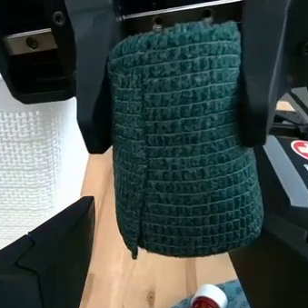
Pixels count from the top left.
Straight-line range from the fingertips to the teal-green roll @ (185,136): 0.042 meters.
